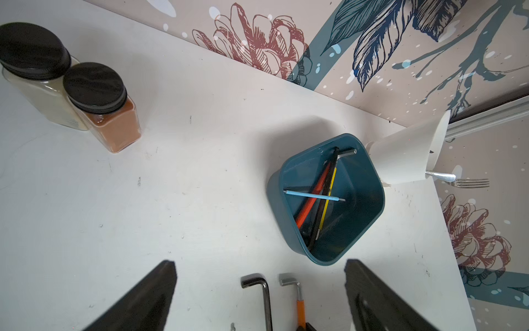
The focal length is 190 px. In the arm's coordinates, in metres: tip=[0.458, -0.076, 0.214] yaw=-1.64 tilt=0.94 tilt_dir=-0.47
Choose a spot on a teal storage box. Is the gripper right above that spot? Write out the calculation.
Teal storage box: at (350, 217)
Where the gripper would land: (195, 249)
Offset right in the image: about 0.301 m
Offset up in the image: about 0.049 m
Image right, in the arm's axes = (cos(yaw), sin(yaw)) = (cos(-1.64), sin(-1.64)) = (-0.069, -0.998)
Image up, in the arm's axes = (-sin(yaw), cos(yaw)) = (0.998, -0.069)
Move = offset right * image right + offset up * image up = 0.301 * (-0.069, -0.998) + 0.049 * (0.998, -0.069) = (0.028, -0.304) m
Goal = tip + move = (0.458, -0.076) + (0.028, -0.304) = (0.486, -0.380) m
Length of the move = sqrt(0.028^2 + (-0.304)^2) = 0.305 m
Lined up (within 0.02 m)? 0.305 >= 0.02, so no
